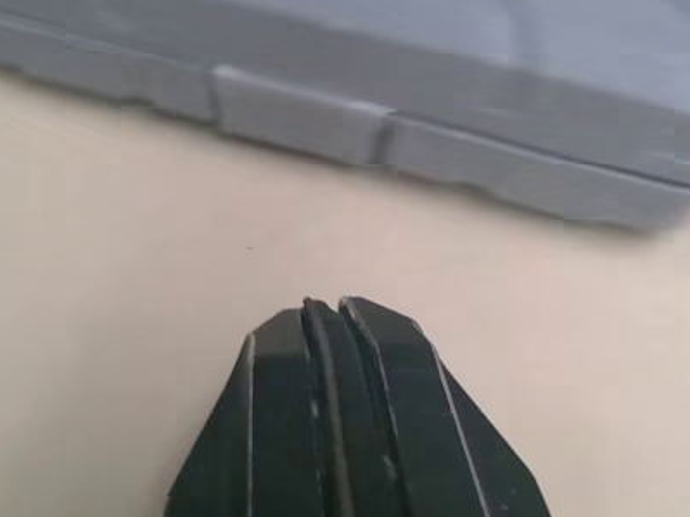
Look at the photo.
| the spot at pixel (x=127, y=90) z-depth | 14.1 centimeters |
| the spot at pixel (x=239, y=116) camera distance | 13.6 centimeters |
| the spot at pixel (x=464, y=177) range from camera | 13.7 centimeters |
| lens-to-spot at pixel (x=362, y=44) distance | 11.6 centimeters |
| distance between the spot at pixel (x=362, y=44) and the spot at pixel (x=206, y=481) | 8.0 centimeters |
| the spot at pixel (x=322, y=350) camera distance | 7.4 centimeters |
